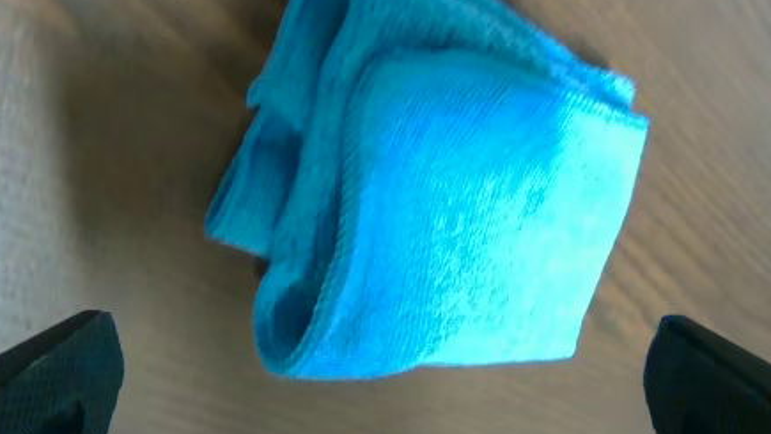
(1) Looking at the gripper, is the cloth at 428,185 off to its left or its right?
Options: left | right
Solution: right
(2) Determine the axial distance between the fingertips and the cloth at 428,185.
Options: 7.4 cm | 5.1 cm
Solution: 7.4 cm
